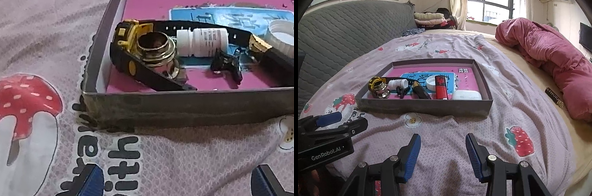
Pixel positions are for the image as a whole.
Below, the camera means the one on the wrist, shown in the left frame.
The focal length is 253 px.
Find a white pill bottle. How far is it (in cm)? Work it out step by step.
Location: (204, 39)
Endpoints: (201, 28), (202, 57)
Size in pixels = √((202 - 201)² + (57 - 28)²) = 29 px
Real size ≈ 2.7 cm
Distance = focal length · real size / size in pixels = 253 · 2.7 / 29 = 23.6 cm
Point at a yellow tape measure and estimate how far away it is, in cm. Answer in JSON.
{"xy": [127, 33], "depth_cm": 20.3}
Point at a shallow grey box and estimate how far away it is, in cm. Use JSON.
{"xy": [245, 102], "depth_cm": 17.8}
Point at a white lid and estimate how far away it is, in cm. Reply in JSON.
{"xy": [283, 35], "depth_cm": 24.7}
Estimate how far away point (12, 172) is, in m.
0.16
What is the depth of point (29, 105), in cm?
19.2
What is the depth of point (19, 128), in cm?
18.2
